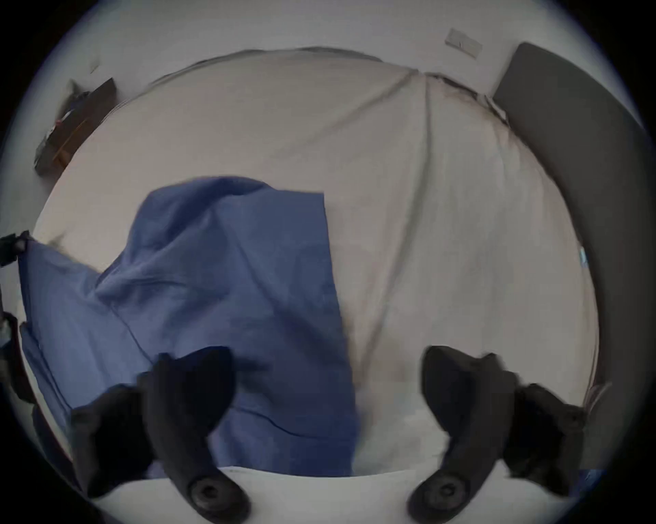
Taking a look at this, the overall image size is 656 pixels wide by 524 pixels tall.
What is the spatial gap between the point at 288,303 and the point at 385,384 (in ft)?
0.271

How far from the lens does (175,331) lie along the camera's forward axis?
103 mm

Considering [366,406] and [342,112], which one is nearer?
[366,406]

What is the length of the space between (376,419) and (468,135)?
44.2cm

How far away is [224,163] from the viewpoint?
6.52 inches

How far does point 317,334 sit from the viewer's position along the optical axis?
4.42 inches

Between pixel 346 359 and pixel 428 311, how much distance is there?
0.225 ft

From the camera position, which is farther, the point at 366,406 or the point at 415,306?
the point at 415,306

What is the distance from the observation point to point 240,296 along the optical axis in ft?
0.390

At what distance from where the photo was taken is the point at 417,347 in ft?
0.383

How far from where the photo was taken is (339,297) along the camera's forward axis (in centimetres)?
12.7

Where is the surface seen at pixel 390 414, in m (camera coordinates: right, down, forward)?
(0.041, 0.101, 0.099)

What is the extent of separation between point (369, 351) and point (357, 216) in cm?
10.2

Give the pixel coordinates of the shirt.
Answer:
(227, 291)

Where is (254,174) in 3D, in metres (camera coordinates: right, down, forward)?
(-0.068, -0.082, 0.162)

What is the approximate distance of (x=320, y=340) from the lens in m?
0.112

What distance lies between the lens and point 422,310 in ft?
0.416

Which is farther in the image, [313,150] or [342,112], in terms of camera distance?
[342,112]
